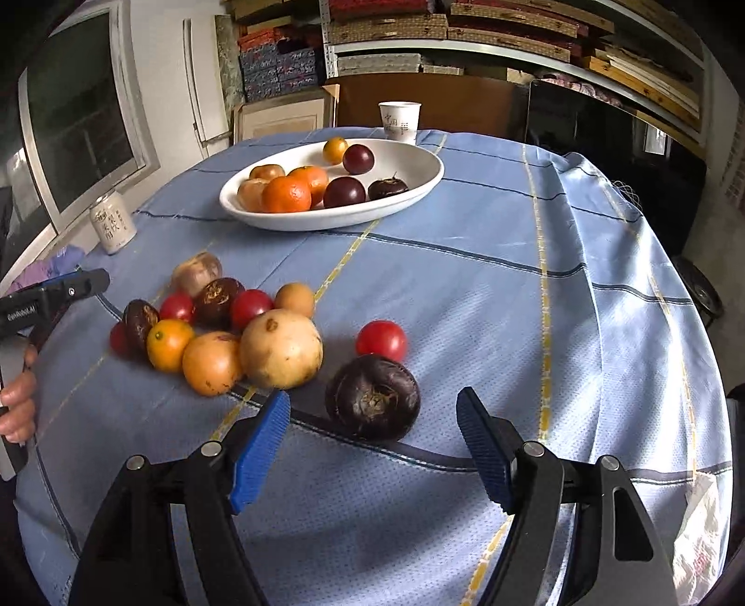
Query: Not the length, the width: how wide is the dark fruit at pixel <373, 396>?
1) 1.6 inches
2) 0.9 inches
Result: 1) 1.6 inches
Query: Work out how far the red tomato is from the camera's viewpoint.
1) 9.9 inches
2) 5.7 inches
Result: 2) 5.7 inches
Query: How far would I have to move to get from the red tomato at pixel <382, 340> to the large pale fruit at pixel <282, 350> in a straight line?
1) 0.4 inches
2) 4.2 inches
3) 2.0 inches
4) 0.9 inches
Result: 3) 2.0 inches
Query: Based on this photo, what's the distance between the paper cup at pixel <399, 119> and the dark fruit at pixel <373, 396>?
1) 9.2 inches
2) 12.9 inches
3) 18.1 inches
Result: 3) 18.1 inches
